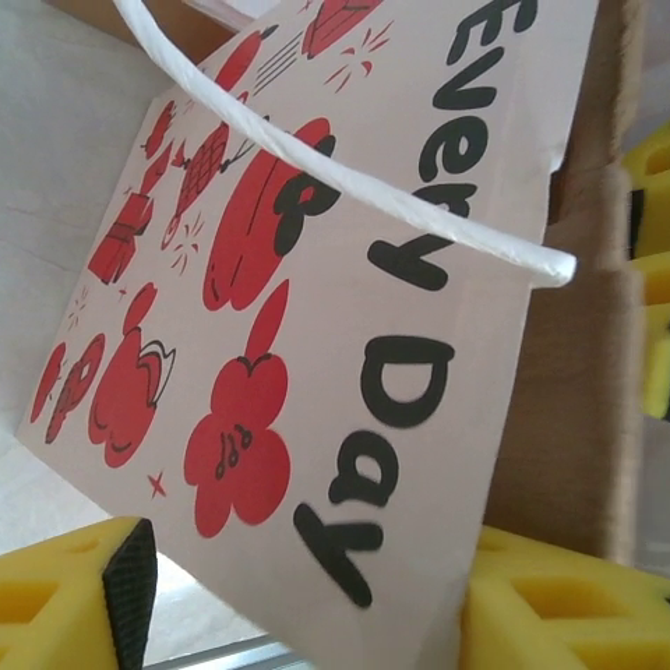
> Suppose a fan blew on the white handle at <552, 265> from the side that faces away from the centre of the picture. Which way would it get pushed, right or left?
left
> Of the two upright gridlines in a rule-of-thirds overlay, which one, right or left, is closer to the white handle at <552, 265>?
right
